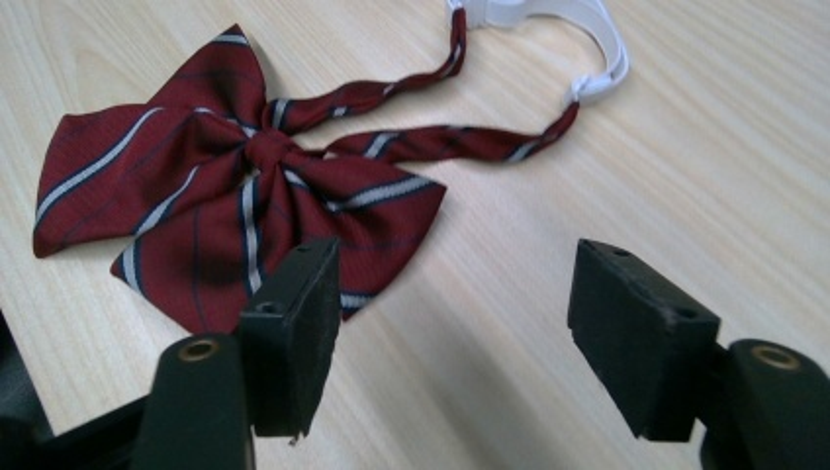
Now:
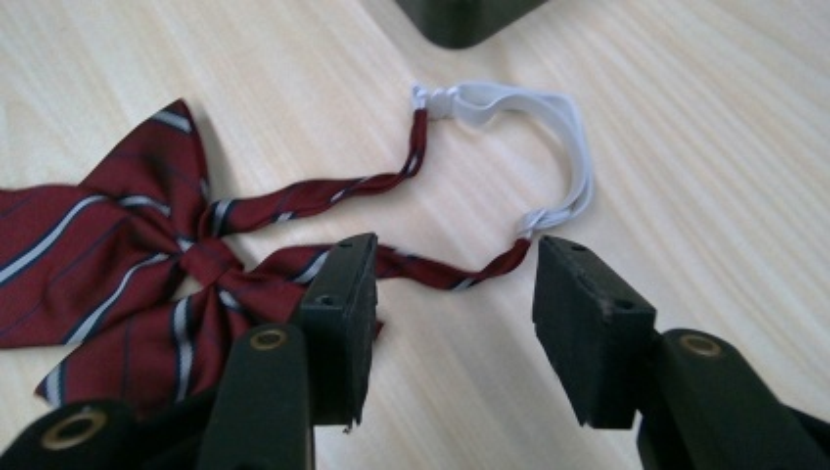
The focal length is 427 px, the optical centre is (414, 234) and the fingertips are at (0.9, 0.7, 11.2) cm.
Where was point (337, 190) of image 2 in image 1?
[385, 87]
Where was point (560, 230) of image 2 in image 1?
[603, 105]
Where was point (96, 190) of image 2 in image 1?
[161, 105]
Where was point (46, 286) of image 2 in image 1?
[117, 186]
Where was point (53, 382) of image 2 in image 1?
[128, 265]
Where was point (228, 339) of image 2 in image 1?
[295, 215]
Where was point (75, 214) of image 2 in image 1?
[141, 124]
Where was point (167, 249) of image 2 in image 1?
[230, 141]
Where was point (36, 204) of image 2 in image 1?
[104, 122]
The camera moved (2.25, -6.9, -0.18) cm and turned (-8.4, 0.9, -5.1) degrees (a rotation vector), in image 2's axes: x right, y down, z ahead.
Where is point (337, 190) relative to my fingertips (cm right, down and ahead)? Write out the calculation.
In image 1: (385, 87)
Lens distortion: small
With the camera's turn undone = (385, 87) rotated by (8.4, -0.9, 5.1) degrees = (393, 10)
Shift in y = 10 - 190 = -180 px
Pixels from centre = 10 - 234 = -224 px
Depth = (focal length × move down - pixels from centre × move ahead) / shift = (427 × (-6.9) - (-224) × (-0.18)) / (-180) = (-2946.3 - 40.32) / (-180) = -2986.62 / (-180) = 16.6 cm
Right of the camera = (x - centre x) × depth / focal length = (337 - 414) × 16.6 / 427 = -3.0 cm
Down from the camera = (y - centre y) × depth / focal length = (190 - 234) × 16.6 / 427 = -1.7 cm
Offset = (right, down, depth) - fingertips = (-3.0, -1.7, 16.6) - (0.9, 0.7, 11.2) = (-3.9, -2.4, 5.4) cm
Would closing now pinch that exact spot? no
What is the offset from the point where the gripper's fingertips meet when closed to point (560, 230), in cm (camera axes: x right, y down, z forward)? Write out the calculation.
In image 1: (603, 105)
Lens distortion: small
With the camera's turn undone = (603, 105) rotated by (8.4, -0.9, 5.1) degrees = (619, 53)
Shift in y = 53 - 230 = -177 px
Pixels from centre = 53 - 234 = -181 px
Depth = (focal length × move down - pixels from centre × move ahead) / shift = (427 × (-6.9) - (-181) × (-0.18)) / (-177) = (-2946.3 - 32.58) / (-177) = -2978.88 / (-177) = 16.8 cm
Right of the camera = (x - centre x) × depth / focal length = (560 - 414) × 16.8 / 427 = 5.7 cm
Down from the camera = (y - centre y) × depth / focal length = (230 - 234) × 16.8 / 427 = -0.2 cm
Offset = (right, down, depth) - fingertips = (5.7, -0.2, 16.8) - (0.9, 0.7, 11.2) = (4.8, -0.9, 5.6) cm
Would closing now pinch that exact spot? no
